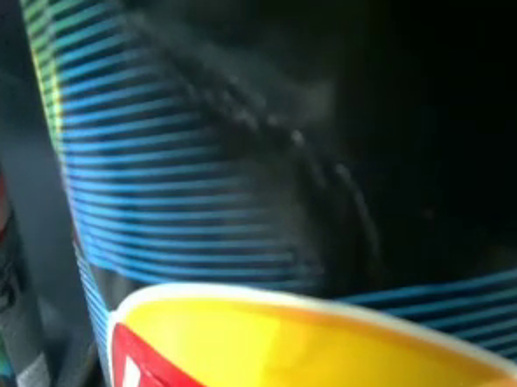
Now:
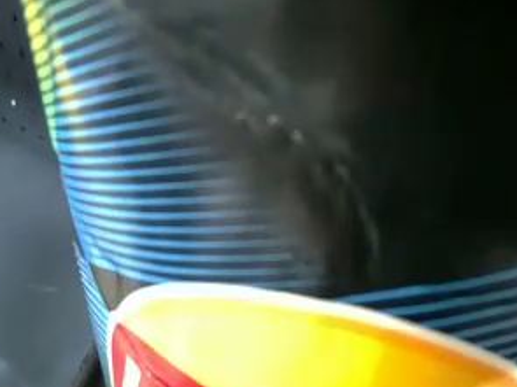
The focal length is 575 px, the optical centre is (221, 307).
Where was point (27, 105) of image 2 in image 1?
hidden
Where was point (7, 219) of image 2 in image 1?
[55, 204]
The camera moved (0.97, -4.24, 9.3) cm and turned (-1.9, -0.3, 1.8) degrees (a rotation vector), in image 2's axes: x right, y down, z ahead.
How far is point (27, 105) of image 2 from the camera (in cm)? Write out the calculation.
In image 1: hidden, so can't triangulate
Depth by eye: about 48.3 cm
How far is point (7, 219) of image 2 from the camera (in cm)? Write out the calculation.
In image 1: (55, 204)
Lens distortion: small
With the camera's turn undone = (55, 204) rotated by (1.9, 0.3, -1.8) degrees = (54, 190)
Parallax in x = 54 - 7 = 47 px
Pixels from centre = 54 - 221 = -167 px
Depth = (focal length * move right - pixels from centre * move ahead) / parallax = (575 * 0.97 - (-167) * 9.3) / 47 = (557.75 - (-1553.1)) / 47 = 2110.85 / 47 = 44.9 cm
